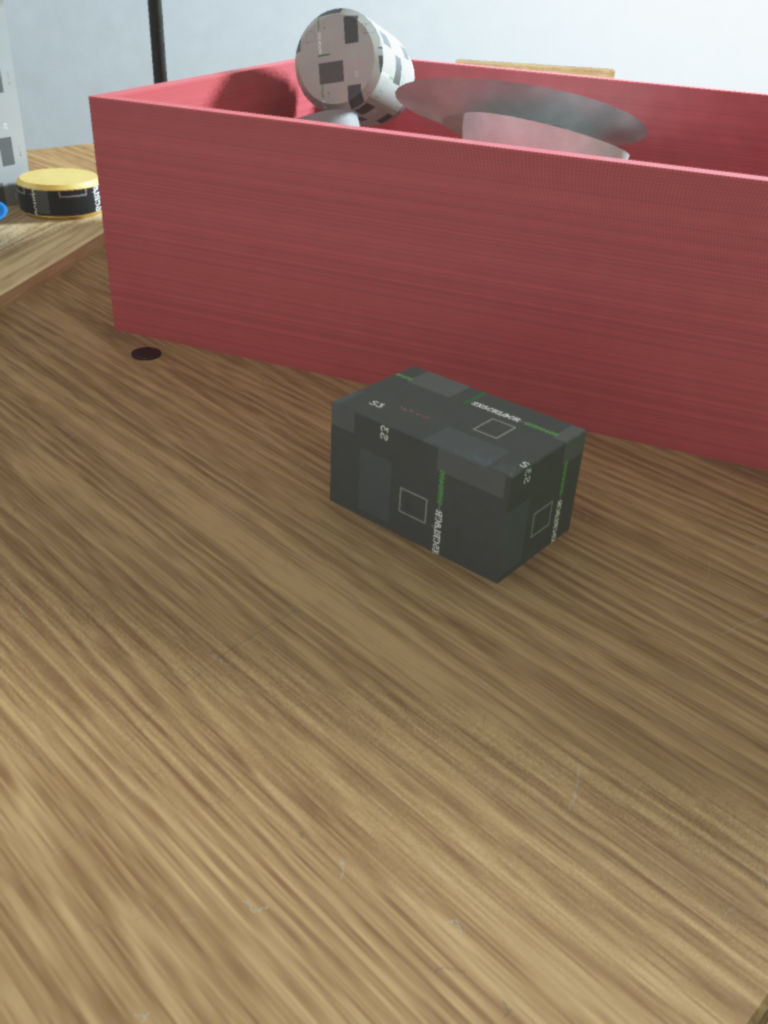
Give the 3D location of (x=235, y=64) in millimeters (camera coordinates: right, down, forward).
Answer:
(-468, -1410, 2908)

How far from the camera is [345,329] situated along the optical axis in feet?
2.13

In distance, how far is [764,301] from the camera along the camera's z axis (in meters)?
0.53

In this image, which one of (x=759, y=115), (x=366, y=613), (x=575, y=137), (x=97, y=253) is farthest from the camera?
(x=97, y=253)

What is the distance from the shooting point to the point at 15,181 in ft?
3.20

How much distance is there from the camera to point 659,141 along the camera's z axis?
0.87m

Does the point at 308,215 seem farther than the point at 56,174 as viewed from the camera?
No

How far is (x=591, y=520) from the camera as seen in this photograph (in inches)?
20.46

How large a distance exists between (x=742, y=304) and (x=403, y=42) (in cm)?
264.8

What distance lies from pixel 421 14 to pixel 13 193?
220.9 cm

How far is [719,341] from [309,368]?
0.28 m

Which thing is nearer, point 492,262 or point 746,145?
point 492,262

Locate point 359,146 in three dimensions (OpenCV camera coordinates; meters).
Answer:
(-0.015, -0.230, 0.582)

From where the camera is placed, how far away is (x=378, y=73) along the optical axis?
0.79m

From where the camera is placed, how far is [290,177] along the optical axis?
2.001 feet

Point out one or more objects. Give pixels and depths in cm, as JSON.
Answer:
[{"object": "jar", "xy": [352, 66], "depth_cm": 78.9}, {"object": "can", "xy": [59, 194], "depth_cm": 92.4}]

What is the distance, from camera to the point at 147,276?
2.271ft

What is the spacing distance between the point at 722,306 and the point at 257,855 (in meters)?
0.41
